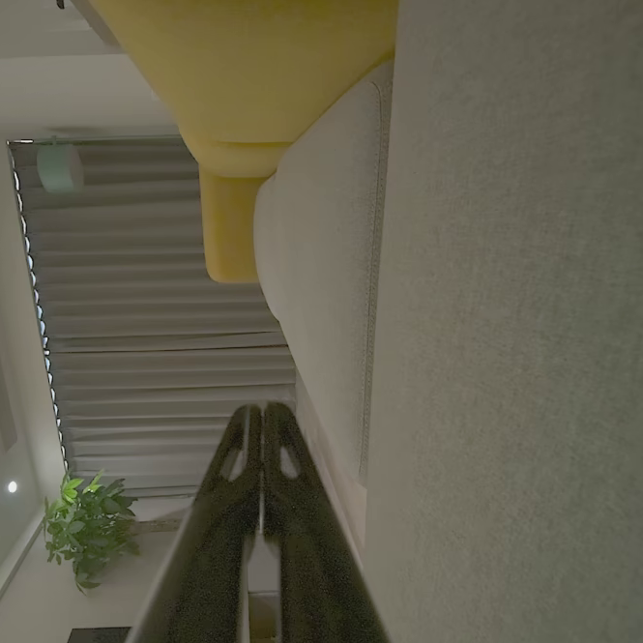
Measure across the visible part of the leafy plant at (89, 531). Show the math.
Physical span ~ 71.3 cm
Edge pixels: (84, 486), (96, 586)
Span in the image = sqrt((96 - 84)**2 + (586 - 486)**2) = 101 px
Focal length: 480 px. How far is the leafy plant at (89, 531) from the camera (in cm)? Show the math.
Distance from the camera = focal length * physical span / span in the image = 480 * 71.3 / 101 = 338.9 cm
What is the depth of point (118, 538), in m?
3.558
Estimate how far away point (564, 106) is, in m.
0.156
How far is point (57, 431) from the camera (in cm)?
410.0
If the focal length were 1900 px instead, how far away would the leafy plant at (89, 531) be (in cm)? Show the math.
Distance from the camera = focal length * physical span / span in the image = 1900 * 71.3 / 101 = 1341.3 cm
